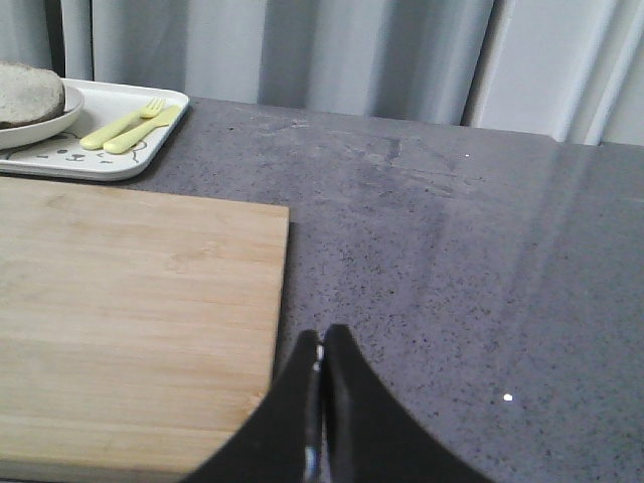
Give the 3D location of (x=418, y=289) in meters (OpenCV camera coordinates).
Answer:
(0.072, 0.043, 0.357)

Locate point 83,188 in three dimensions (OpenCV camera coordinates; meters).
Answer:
(-0.184, -0.032, 0.391)

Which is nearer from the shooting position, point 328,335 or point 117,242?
point 328,335

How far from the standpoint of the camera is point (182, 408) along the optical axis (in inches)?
8.91

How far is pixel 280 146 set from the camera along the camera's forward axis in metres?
0.574

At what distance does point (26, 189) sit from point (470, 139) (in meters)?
0.532

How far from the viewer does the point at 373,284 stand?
13.97 inches

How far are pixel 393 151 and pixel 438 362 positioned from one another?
35.8 cm

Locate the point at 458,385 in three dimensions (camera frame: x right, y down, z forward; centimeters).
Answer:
(7.9, 8.8, 28.0)

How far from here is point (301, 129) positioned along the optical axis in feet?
2.091

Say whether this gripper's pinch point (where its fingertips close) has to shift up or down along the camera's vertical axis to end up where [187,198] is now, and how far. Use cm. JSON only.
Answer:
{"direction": "up", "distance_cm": 5.7}

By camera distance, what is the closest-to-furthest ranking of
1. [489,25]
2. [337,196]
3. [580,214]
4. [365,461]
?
[365,461] < [337,196] < [580,214] < [489,25]

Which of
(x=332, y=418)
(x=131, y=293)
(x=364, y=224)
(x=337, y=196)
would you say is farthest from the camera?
(x=337, y=196)

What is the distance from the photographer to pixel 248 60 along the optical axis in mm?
704

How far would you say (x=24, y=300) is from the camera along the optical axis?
27.6 cm

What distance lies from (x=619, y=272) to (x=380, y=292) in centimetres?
21.4

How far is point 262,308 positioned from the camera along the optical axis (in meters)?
0.291

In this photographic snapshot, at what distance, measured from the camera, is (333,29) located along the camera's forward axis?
68.3 cm

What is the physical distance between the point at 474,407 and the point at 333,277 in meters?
0.129

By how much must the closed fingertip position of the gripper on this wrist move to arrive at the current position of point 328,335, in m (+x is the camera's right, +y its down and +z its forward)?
(-0.001, -0.009, -0.007)

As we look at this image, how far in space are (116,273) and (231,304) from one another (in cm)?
7.6

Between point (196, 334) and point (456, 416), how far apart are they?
0.144 m

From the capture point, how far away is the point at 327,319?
31.5 centimetres

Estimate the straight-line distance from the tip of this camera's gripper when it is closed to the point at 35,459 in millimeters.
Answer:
153

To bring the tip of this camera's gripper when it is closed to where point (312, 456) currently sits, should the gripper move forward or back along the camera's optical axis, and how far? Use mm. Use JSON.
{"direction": "back", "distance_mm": 50}

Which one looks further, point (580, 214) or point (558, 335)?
point (580, 214)
